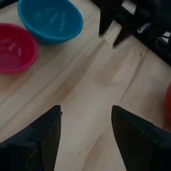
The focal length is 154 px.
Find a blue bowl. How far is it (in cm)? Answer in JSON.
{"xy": [49, 20], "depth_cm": 40.2}
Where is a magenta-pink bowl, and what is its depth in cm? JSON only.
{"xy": [5, 46], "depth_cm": 33.0}
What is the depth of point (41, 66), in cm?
36.1
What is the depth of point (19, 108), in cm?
30.2
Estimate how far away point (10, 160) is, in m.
0.037
